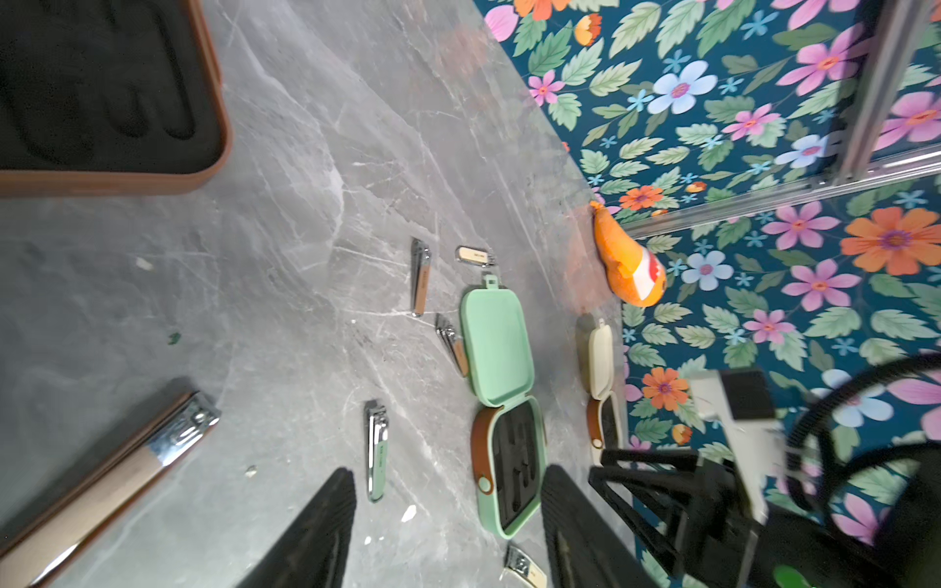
Prompt: How far do I shift left or right to line up with the clipper? [inches]
Response: left: 2.0

Prompt: Does the TCP fall short of the clipper after 9.2in along its heading?
Response: no

